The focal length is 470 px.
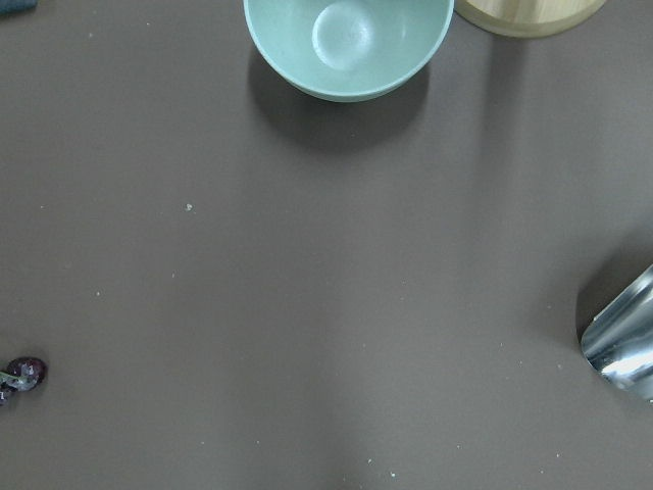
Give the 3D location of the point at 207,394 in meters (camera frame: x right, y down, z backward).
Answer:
(-0.089, 0.112, -0.349)

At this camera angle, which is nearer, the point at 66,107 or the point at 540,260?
the point at 540,260

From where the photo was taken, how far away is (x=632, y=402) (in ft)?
1.097

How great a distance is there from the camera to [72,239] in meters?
0.360

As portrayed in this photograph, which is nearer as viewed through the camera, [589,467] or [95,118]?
[589,467]

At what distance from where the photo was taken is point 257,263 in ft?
1.155

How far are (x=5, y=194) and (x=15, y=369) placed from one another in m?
0.133

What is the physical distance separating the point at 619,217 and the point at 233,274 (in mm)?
285

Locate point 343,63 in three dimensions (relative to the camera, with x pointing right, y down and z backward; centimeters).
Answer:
(1.1, -13.2, -34.8)

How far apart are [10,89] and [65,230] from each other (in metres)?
0.121

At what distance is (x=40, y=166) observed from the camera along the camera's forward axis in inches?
14.32

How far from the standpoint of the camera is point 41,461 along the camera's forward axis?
35.2 cm

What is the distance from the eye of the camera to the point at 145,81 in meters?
0.363

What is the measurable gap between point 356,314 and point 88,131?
24.9 centimetres

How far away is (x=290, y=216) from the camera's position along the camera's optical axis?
13.88 inches

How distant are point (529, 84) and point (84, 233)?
353 millimetres

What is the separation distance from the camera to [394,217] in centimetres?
34.9

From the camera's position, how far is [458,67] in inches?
13.87

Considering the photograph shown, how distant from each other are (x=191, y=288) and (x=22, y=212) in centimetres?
14.5

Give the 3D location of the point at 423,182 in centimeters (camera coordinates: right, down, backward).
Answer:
(7.1, -4.5, -34.9)
